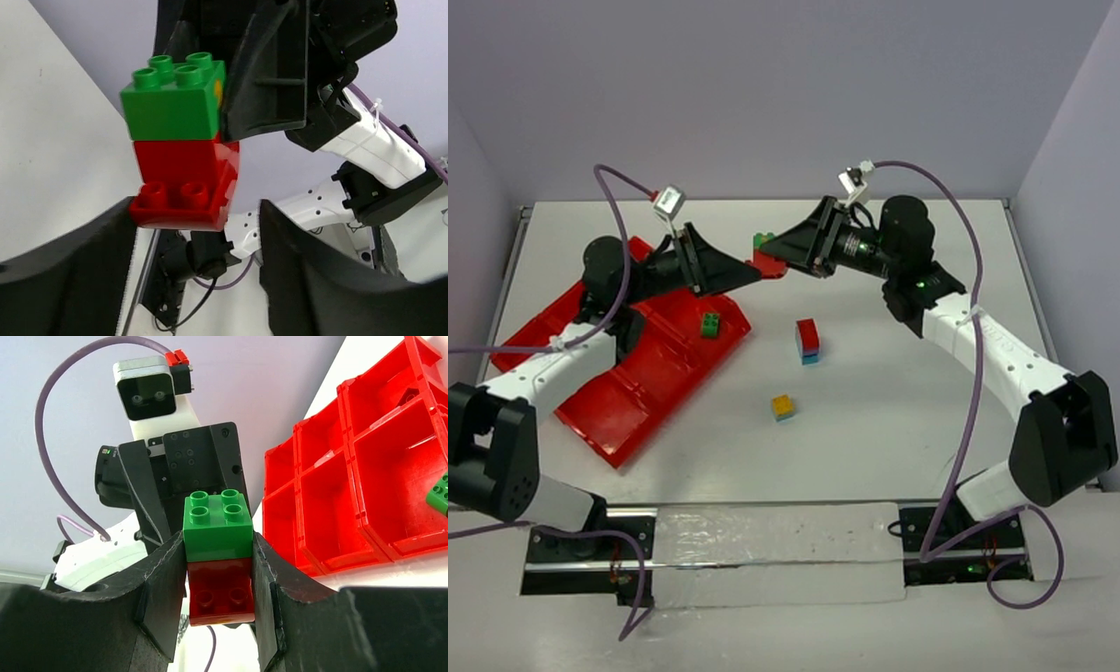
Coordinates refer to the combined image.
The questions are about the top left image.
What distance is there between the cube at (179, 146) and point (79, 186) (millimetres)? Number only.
469
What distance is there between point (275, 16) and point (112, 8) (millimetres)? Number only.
600
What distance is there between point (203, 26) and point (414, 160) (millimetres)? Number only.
342
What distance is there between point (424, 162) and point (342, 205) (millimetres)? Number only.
120
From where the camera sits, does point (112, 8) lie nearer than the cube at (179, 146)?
No
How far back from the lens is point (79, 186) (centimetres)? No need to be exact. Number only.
55
